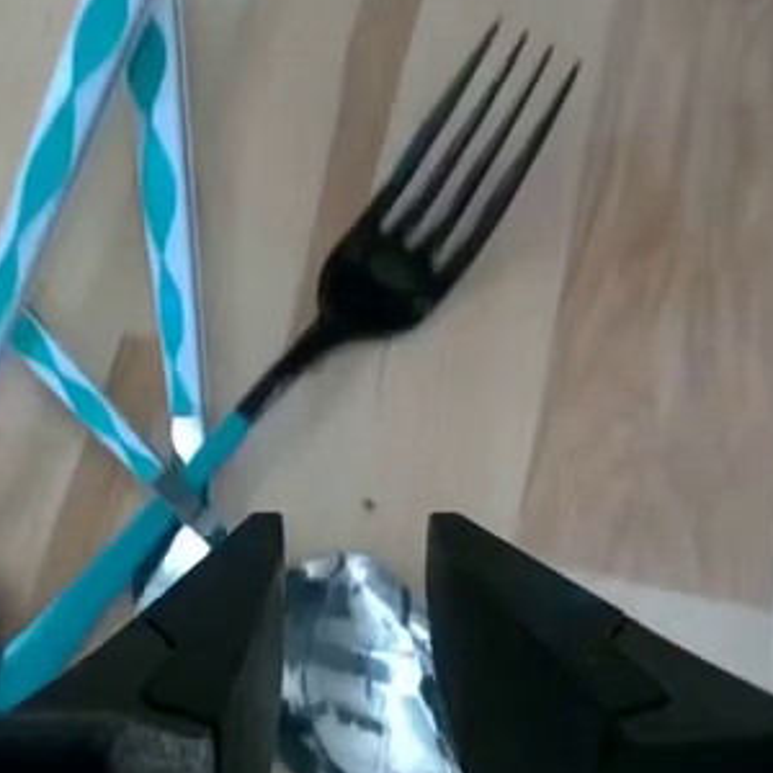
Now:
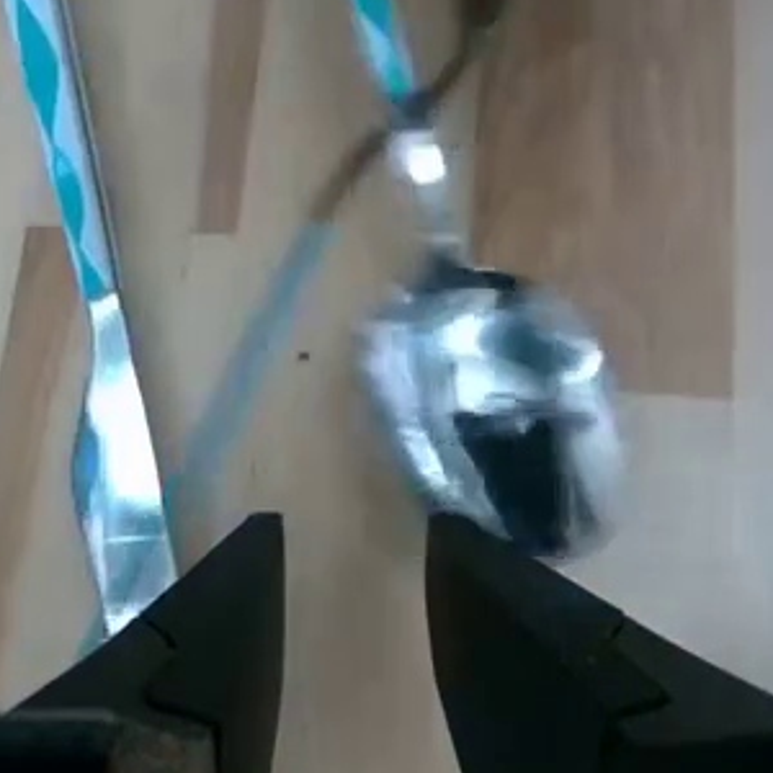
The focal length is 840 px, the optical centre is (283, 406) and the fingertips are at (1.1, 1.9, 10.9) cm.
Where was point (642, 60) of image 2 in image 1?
[718, 271]
